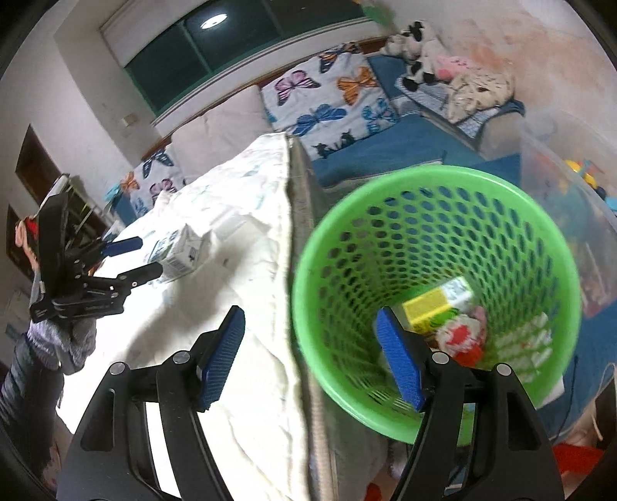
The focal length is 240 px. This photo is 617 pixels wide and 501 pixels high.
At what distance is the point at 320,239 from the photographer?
229 mm

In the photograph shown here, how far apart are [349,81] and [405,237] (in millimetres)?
957

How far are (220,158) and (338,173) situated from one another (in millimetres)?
612

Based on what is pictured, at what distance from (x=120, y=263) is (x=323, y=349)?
566mm

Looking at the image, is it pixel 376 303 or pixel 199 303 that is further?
pixel 376 303

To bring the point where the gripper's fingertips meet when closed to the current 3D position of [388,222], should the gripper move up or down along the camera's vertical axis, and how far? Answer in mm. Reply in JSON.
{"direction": "up", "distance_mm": 68}

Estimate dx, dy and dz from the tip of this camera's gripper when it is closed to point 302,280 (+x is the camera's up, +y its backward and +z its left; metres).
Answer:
(0.008, -0.078, 0.008)

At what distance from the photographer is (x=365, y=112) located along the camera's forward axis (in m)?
0.96

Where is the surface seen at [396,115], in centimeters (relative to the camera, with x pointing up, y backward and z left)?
(67.8, -101.4, -43.7)

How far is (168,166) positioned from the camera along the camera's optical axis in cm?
113.2

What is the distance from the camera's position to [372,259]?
0.30m

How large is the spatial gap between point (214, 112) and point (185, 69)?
1113mm

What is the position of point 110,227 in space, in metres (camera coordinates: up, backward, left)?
(0.175, -1.488, 1.705)

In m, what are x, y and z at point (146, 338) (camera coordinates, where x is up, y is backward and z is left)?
(-0.127, -0.261, 0.232)

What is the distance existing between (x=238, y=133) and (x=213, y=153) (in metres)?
0.17

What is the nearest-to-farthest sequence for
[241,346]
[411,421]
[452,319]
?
[411,421] < [241,346] < [452,319]

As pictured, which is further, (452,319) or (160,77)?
(160,77)

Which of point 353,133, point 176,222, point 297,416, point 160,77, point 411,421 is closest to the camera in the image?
point 411,421

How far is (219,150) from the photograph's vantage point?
106.1 centimetres

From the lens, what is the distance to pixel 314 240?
230mm

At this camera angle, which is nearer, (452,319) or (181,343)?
(181,343)

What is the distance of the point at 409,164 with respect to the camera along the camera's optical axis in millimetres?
754

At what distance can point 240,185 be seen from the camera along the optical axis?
42.2 cm

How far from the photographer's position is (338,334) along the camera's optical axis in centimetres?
22.6

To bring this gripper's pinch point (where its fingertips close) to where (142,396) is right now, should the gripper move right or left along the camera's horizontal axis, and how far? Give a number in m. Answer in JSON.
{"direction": "left", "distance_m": 0.061}

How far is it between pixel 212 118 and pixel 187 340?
3.788ft

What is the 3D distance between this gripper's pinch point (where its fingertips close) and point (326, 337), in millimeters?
75
